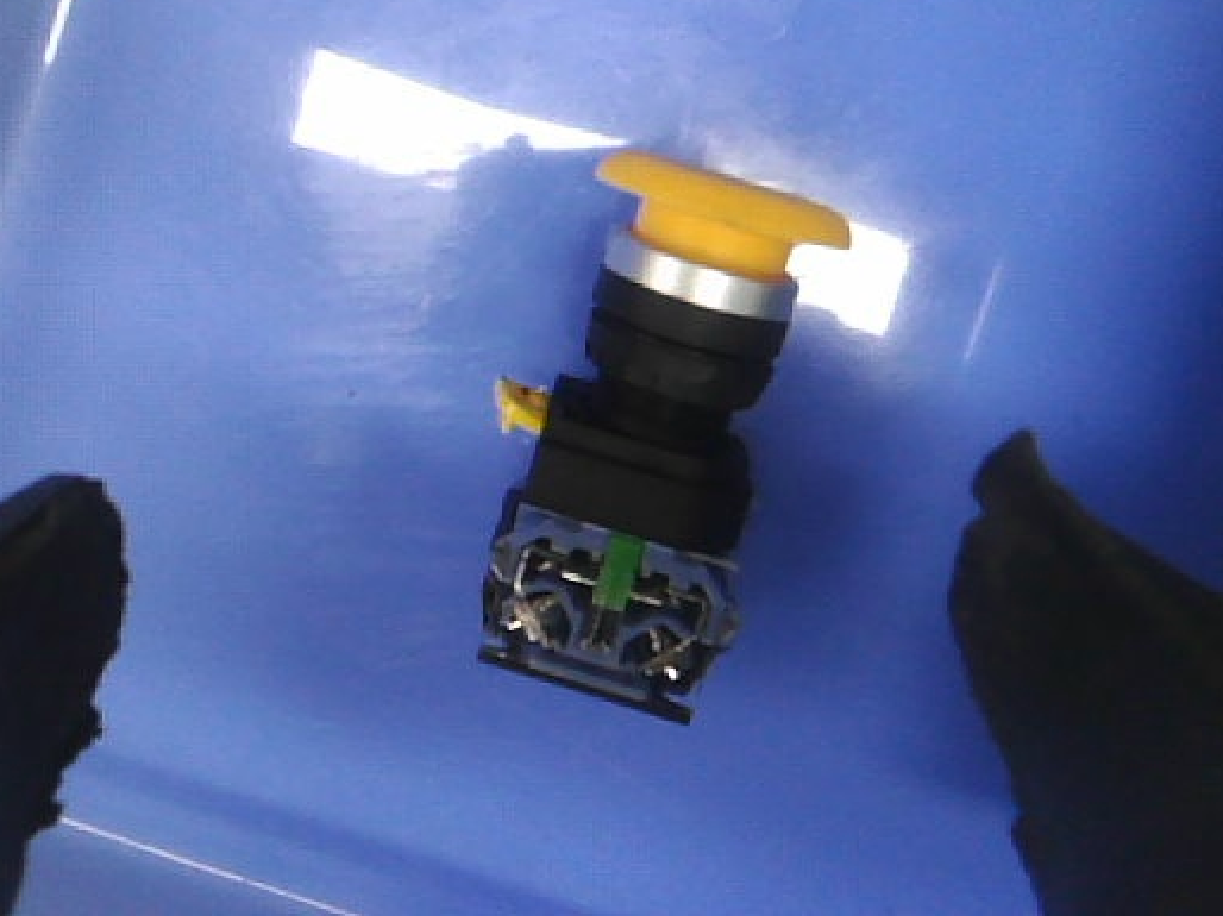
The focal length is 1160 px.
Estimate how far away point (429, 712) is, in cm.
20.0
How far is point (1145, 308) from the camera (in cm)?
18.6
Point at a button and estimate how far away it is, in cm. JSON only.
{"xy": [648, 429], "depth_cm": 16.8}
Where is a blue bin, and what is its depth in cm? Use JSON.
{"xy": [153, 372], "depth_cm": 19.6}
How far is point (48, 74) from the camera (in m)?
0.19
